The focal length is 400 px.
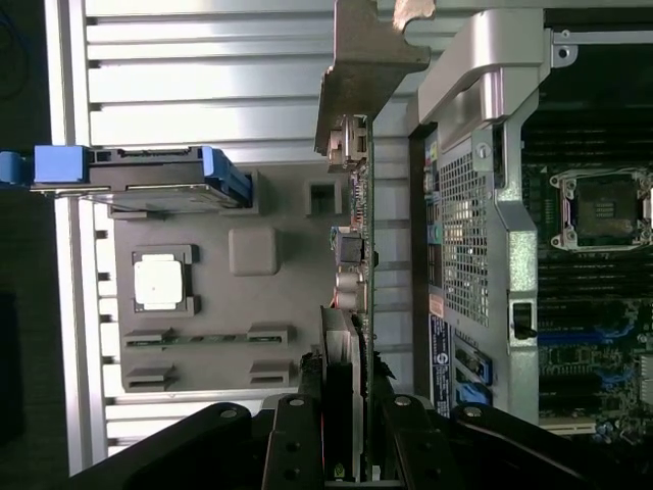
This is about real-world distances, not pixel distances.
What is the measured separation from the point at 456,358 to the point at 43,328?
52.69 inches

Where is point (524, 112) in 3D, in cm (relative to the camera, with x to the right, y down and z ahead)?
(11.5, -7.9, 22.9)

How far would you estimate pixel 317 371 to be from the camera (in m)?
0.131

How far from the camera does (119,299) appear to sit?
0.371 m

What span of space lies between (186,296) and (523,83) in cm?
30.7

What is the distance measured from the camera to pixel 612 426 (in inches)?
14.70

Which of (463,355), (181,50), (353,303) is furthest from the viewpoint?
(181,50)

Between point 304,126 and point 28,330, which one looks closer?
point 304,126

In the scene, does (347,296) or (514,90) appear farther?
(514,90)

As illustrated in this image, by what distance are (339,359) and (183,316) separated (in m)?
0.284

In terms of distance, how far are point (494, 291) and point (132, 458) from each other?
0.206m

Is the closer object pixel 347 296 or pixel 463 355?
pixel 347 296

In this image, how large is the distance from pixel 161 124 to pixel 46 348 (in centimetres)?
120.1

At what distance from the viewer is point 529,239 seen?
0.706 feet

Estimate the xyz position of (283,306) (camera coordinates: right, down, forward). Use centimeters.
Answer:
(-4.0, 5.4, 37.8)

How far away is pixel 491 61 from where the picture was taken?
214 millimetres

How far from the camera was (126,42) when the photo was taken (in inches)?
14.83

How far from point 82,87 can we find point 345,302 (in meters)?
0.372

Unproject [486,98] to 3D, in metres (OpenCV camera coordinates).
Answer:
(0.090, -0.085, 0.224)

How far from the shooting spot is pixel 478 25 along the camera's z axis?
21.7 centimetres

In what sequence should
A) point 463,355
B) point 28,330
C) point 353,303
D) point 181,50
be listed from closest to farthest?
point 353,303, point 463,355, point 181,50, point 28,330

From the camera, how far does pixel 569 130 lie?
1.193 feet

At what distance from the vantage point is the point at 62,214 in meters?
0.375
